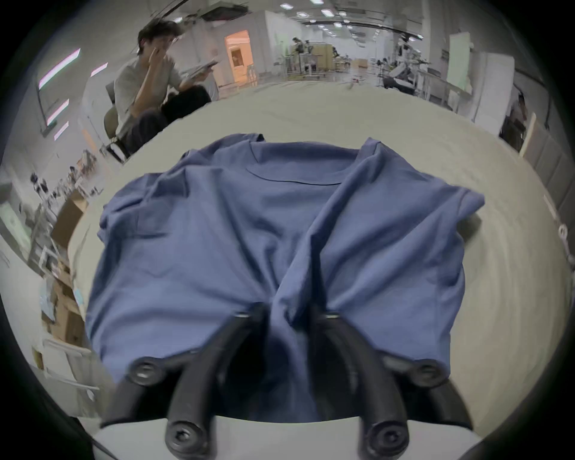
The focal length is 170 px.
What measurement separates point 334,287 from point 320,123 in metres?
0.316

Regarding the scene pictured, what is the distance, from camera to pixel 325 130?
279 millimetres

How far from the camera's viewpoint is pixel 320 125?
296 millimetres

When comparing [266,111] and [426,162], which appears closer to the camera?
[426,162]

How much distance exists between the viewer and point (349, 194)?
0.158 meters

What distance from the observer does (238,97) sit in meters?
0.603

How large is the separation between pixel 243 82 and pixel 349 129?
6.037 m

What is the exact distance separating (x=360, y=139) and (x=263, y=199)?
21.4cm

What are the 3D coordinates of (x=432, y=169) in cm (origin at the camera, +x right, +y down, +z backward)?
(23.7, -10.1, -20.1)

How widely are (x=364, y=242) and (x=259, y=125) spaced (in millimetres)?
333

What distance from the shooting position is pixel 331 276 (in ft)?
0.431

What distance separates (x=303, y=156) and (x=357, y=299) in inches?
6.62

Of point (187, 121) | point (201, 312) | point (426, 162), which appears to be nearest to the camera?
point (201, 312)

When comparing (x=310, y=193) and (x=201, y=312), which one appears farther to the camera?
(x=310, y=193)

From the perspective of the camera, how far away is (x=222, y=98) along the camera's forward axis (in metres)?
0.663

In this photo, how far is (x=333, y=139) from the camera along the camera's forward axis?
0.843 ft

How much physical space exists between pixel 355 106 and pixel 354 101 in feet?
0.221

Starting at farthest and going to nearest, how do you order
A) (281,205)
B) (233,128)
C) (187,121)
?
1. (187,121)
2. (233,128)
3. (281,205)

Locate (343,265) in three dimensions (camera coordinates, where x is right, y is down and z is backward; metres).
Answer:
(0.045, 0.028, -0.133)

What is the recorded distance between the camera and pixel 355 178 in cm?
16.0

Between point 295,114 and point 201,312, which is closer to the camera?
point 201,312

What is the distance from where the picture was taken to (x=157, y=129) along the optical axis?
538mm

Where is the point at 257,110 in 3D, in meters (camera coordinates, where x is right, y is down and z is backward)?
(-0.086, -0.338, -0.400)
